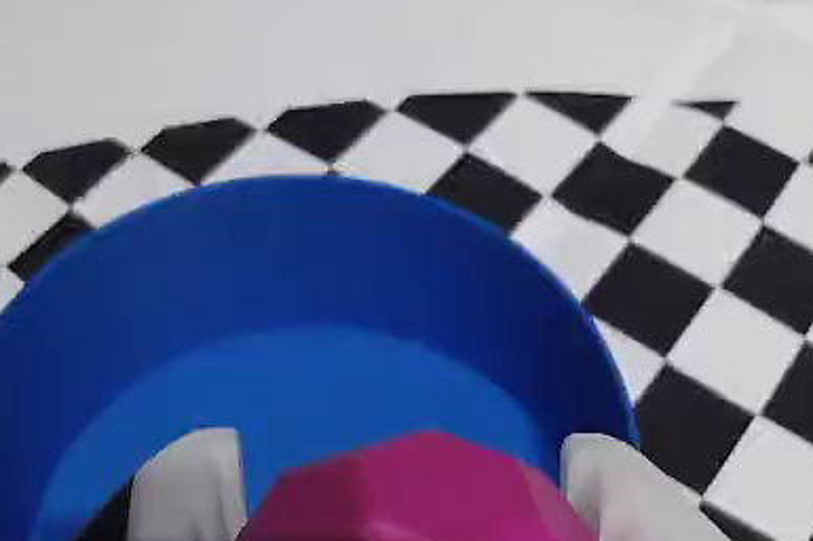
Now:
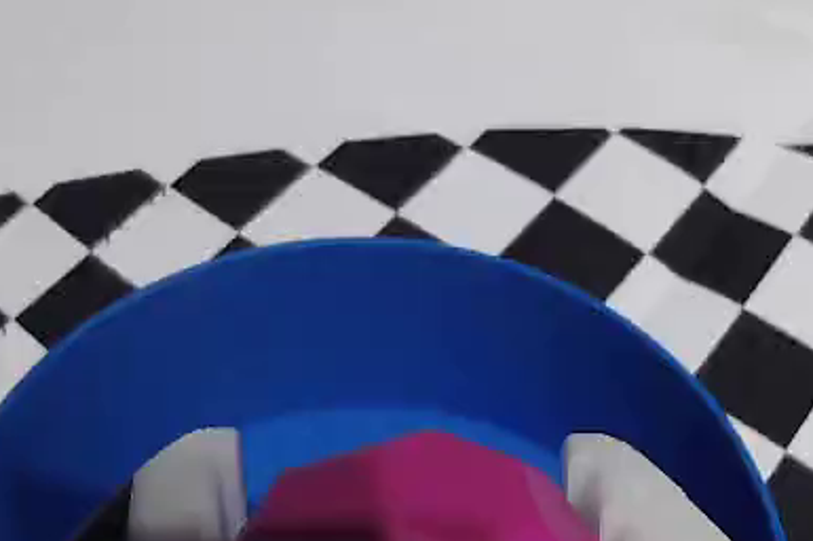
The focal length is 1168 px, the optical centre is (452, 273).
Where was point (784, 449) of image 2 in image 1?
[663, 357]
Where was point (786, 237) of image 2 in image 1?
[671, 180]
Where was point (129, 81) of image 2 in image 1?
[102, 63]
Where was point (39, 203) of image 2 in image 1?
[25, 169]
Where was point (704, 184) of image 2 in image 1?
[599, 137]
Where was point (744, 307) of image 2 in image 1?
[630, 240]
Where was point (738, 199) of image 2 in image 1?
[629, 149]
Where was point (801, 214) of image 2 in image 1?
[685, 161]
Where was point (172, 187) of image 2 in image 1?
[140, 151]
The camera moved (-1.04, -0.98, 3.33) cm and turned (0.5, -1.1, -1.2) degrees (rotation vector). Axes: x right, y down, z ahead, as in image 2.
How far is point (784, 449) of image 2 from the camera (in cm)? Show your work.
In image 1: (663, 357)
Lens distortion: too large to triangulate
Depth ≈ 17.7 cm
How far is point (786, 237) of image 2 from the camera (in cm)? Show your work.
In image 1: (671, 180)
Lens distortion: too large to triangulate
Depth ≈ 20.3 cm
